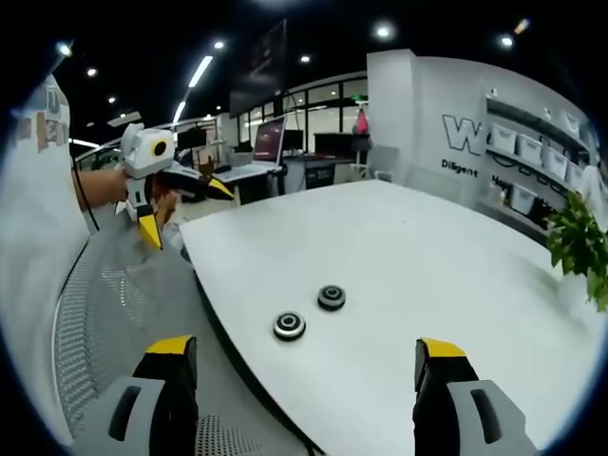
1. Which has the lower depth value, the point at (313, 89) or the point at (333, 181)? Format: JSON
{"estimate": "point at (333, 181)"}
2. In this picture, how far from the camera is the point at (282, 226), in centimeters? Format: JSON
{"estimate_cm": 55.3}
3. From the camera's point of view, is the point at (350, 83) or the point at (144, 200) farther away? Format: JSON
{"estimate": "point at (350, 83)"}
